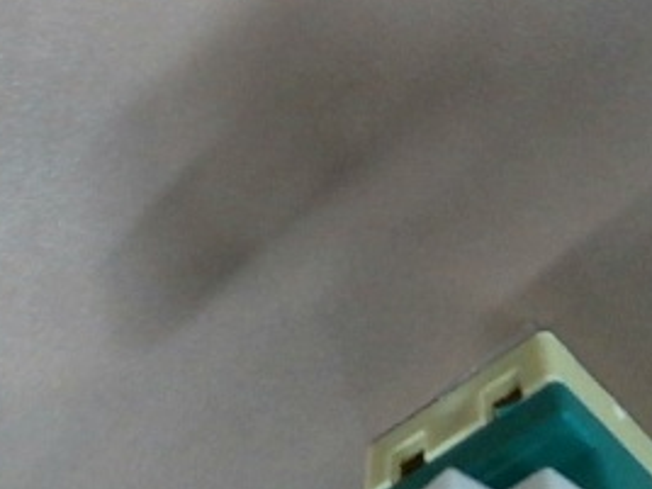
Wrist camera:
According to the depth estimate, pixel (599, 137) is 160mm from the camera.
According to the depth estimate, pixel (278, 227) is 173mm from the camera.
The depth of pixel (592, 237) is 168mm.
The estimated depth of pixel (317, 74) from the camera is 160mm.
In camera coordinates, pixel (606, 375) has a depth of 180mm.
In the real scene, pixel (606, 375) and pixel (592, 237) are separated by 28mm, point to point.
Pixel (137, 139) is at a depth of 168mm.
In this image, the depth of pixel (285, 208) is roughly 171mm.
